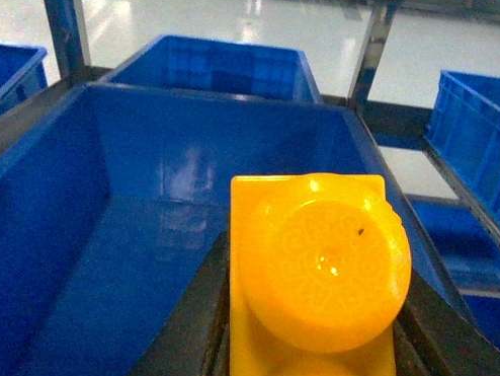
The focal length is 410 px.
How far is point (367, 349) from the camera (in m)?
0.071
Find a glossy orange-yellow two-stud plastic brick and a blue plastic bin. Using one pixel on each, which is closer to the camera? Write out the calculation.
Glossy orange-yellow two-stud plastic brick: pixel (322, 253), depth ≈ 6.6 cm
Blue plastic bin: pixel (175, 62), depth ≈ 96.9 cm
Comparison: 6.6 < 96.9
Closer: glossy orange-yellow two-stud plastic brick
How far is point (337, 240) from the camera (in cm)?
6.7
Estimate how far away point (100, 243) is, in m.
0.519
